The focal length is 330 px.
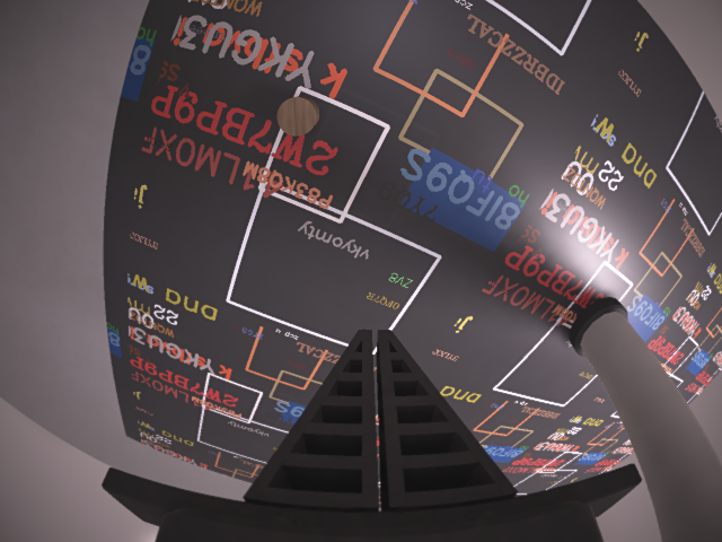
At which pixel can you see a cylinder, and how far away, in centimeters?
(298, 115), 22.9 centimeters

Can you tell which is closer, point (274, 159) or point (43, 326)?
point (274, 159)

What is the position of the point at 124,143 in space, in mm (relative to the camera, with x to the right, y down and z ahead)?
(-226, -121, 249)

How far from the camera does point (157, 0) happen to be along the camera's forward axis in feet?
0.595

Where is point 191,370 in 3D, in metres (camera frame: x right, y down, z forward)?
(-0.235, 0.138, 0.409)

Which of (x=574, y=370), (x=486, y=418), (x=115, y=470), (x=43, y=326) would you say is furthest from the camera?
(x=43, y=326)

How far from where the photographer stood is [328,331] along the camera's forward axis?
1.201ft

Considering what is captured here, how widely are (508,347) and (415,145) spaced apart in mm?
273

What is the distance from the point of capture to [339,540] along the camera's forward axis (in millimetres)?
39

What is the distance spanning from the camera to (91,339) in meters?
1.603

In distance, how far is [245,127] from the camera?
0.821 feet

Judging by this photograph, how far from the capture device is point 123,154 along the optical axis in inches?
9.99

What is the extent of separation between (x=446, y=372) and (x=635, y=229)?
0.975 feet

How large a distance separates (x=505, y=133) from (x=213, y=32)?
26.0 cm

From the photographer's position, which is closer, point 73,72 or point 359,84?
point 359,84

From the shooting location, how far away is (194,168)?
0.267 m

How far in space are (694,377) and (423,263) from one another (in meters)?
0.805

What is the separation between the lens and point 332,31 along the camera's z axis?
0.211 m
